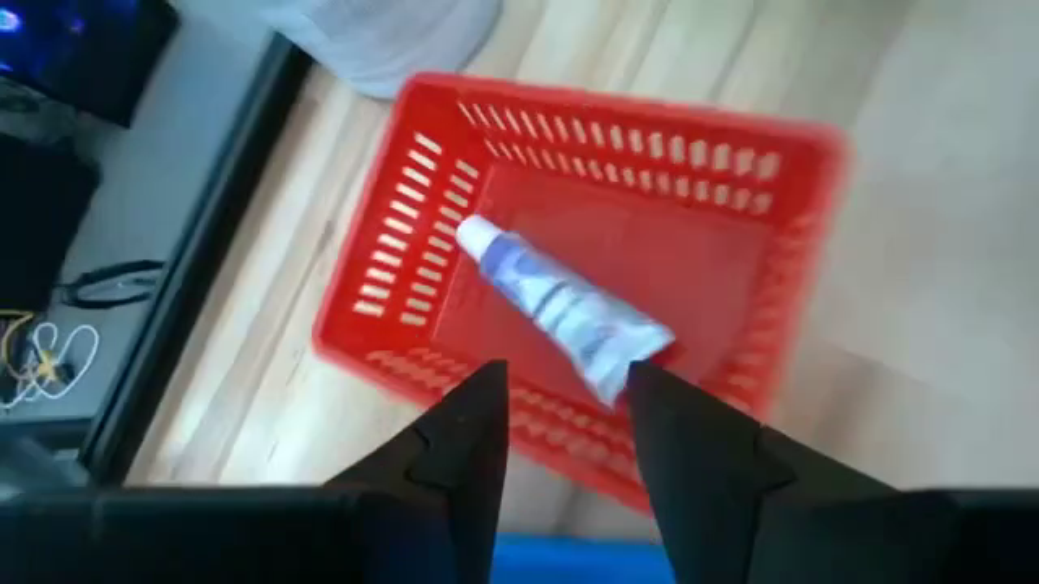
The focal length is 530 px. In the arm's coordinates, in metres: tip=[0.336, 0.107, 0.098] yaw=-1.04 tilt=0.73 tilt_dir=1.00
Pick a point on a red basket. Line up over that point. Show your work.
Red basket: pixel (390, 244)
Spot straight below the gripper: (650, 415)
Gap right in the picture ≈ -0.091 m
Gap up in the picture ≈ 0.067 m
Picture right, in the arm's axes = (cos(yaw), sin(yaw)) = (cos(-1.04), sin(-1.04)) = (0.506, -0.862)
Picture up, in the arm's axes = (-sin(yaw), cos(yaw)) = (0.862, 0.506)
Move = gap right × picture right + gap up × picture up = -0.091 × (0.506, -0.862) + 0.067 × (0.862, 0.506) = (0.012, 0.112) m
Target = tip + move = (0.336, 0.107) + (0.012, 0.112) = (0.348, 0.219) m
Distance to move = √(0.012² + 0.112²) = 0.113 m
Lined up to begin with (within 0.02 m)? 0.113 ≥ 0.02, so no
